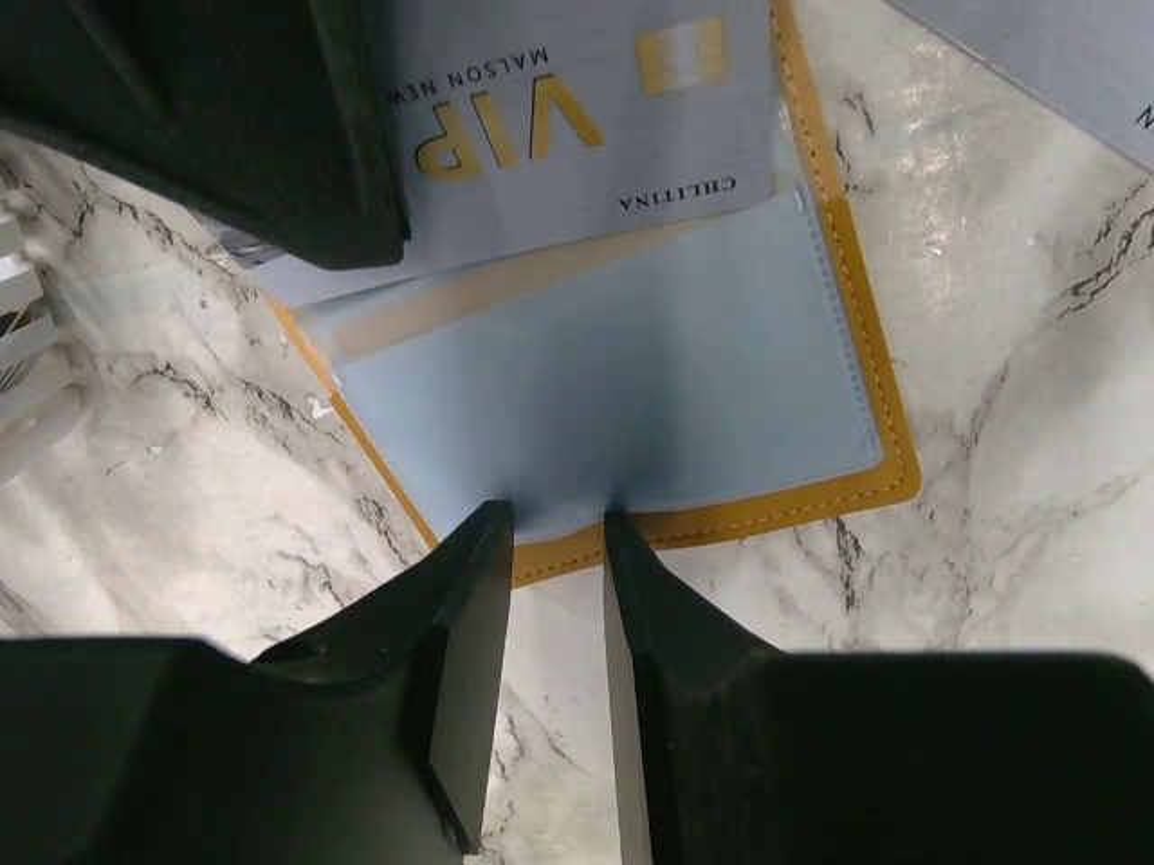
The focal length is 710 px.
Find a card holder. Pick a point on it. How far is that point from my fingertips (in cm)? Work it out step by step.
Where the fingertips would meet: at (551, 530), depth ≈ 14.9 cm
Card holder: at (687, 373), depth ≈ 13.0 cm
Ahead = object depth − fingertip depth = 13.0 − 14.9 = -1.9 cm
Right of the fingertips ≈ 2.6 cm
Down from the fingertips ≈ -3.1 cm
Straight-line distance = √(ahead² + right² + down²) = √((-1.9)² + 2.6² + (-3.1)²) = 4.5 cm
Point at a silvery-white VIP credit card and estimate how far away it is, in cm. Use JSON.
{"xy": [1079, 54], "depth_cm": 10.0}
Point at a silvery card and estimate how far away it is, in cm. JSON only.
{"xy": [550, 121], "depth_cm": 10.5}
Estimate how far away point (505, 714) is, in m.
0.19
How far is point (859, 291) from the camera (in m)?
0.12
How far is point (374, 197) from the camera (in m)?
0.10
